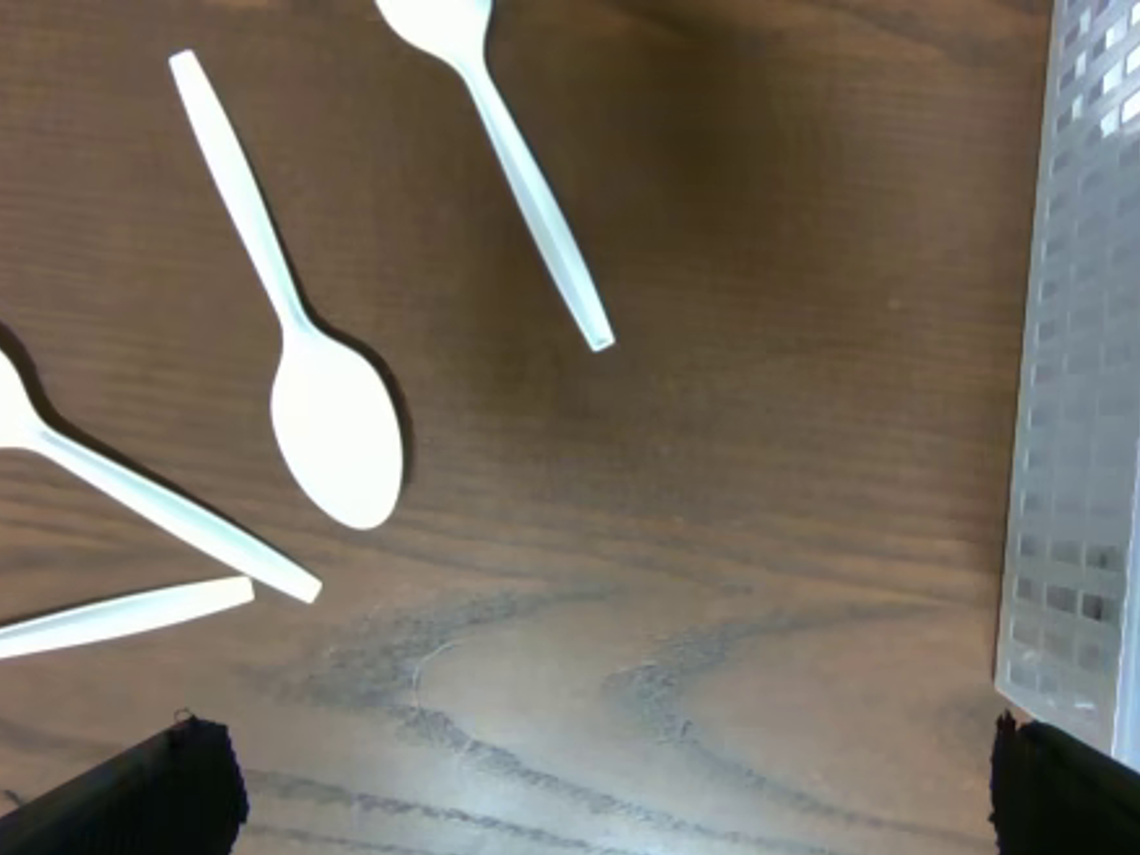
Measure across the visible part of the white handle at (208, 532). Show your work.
True size ≈ 10.2 cm
Edges: (39, 438), (316, 592)
Size in pixels = √((316 - 39)² + (592 - 438)²) = 317 px
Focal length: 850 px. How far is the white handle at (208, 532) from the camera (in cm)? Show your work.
Distance from the camera = focal length · true size / size in pixels = 850 · 10.2 / 317 = 27.4 cm
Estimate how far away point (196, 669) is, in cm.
27.5
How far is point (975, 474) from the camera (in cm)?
28.3
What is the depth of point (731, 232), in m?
0.281
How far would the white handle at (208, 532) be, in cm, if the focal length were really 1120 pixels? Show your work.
Distance from the camera = focal length · true size / size in pixels = 1120 · 10.2 / 317 = 36.0 cm
